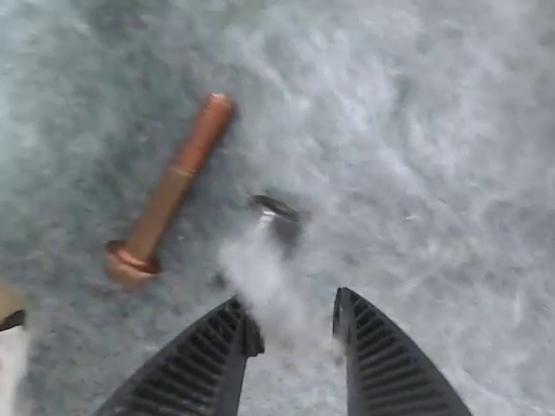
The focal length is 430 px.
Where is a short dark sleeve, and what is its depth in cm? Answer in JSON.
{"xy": [274, 214], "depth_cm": 16.0}
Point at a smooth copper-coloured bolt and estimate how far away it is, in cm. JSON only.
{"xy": [168, 193], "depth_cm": 15.1}
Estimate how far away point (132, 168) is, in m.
0.158
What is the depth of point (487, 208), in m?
0.158
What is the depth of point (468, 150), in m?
0.153
